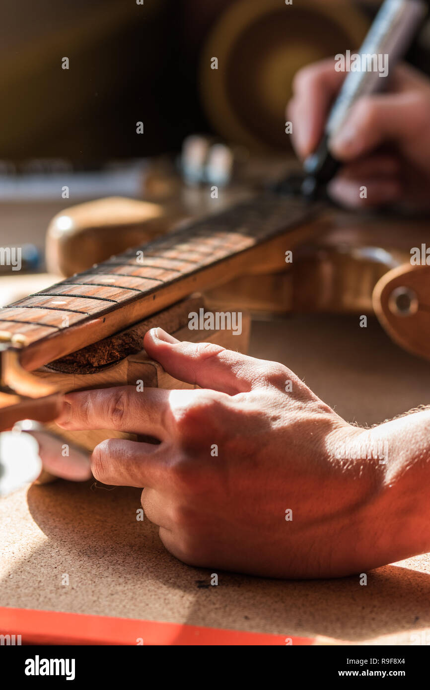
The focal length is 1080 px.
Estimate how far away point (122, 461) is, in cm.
53.4
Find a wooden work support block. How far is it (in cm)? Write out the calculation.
Position in the image: (139, 367)
Endpoints: (46, 425), (247, 315)
Size in pixels = √((247 - 46)² + (425 - 315)²) = 229 px
Actual size ≈ 11.9 cm
Depth = focal length × actual size / size in pixels = 1080 × 11.9 / 229 = 56.1 cm
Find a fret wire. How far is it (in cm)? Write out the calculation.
Position in the image: (72, 296)
Endpoints: (29, 295), (117, 300)
Size in pixels = √((117 - 29)² + (300 - 295)²) = 88 px
Actual size ≈ 4.7 cm
Depth = focal length × actual size / size in pixels = 1080 × 4.7 / 88 = 57.7 cm
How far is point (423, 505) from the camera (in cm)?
51.7
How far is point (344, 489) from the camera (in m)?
0.518
